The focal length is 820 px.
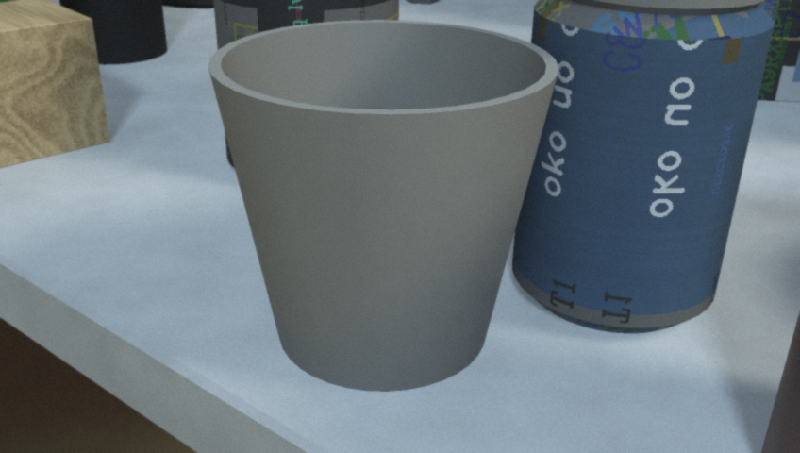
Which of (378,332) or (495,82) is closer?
(378,332)

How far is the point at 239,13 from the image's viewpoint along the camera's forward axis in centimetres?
30.5

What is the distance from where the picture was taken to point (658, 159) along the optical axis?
0.700 feet

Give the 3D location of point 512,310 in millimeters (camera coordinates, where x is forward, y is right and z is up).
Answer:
(255, 35, -26)

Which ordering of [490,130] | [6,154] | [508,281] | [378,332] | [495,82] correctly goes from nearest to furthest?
[490,130] → [378,332] → [495,82] → [508,281] → [6,154]

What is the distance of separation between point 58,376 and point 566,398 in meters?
1.185

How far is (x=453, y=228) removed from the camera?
7.56 inches

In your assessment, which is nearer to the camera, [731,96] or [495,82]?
[731,96]

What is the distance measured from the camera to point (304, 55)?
0.790 ft

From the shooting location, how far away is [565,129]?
222 millimetres

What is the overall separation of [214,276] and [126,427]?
3.164 ft

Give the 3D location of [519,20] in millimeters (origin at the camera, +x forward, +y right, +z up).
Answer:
(621, 90, 156)

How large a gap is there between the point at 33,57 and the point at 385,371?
226mm

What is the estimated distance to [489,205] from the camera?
0.195m

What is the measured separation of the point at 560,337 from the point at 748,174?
0.164 metres

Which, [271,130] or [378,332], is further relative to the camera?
[378,332]

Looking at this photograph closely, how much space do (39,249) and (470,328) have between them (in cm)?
16.1

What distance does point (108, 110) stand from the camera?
420 millimetres

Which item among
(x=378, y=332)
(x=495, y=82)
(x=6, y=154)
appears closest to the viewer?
(x=378, y=332)

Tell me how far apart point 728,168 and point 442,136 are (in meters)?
0.092

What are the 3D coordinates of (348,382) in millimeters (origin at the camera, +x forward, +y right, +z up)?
(218, -14, -41)

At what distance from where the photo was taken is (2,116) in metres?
0.343

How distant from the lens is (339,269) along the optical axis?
196 mm
